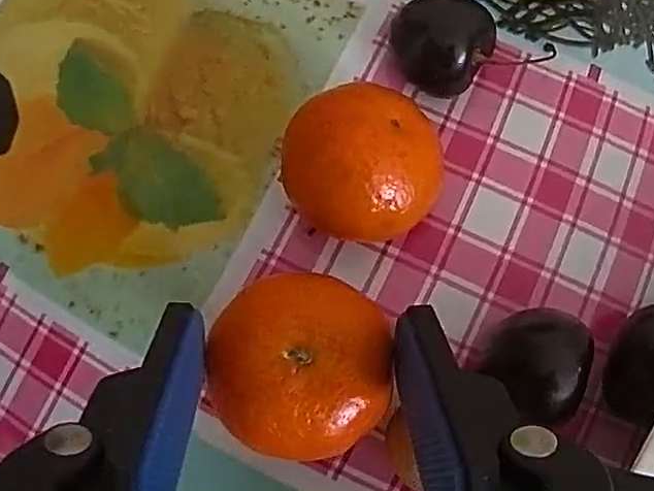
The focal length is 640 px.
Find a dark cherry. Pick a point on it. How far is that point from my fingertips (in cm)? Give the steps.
Where the fingertips would meet: at (298, 328), depth ≈ 12.9 cm
Dark cherry: at (444, 38), depth ≈ 15.2 cm
Forward = object depth - fingertip depth = 15.2 - 12.9 = 2.3 cm
Right of the fingertips ≈ 3.6 cm
Down from the fingertips ≈ -6.5 cm
Distance = sqrt(forward^2 + right^2 + down^2) = sqrt(2.3^2 + 3.6^2 + (-6.5)^2) = 7.8 cm
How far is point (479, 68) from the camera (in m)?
0.169
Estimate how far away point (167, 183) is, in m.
0.166
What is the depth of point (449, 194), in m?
0.157
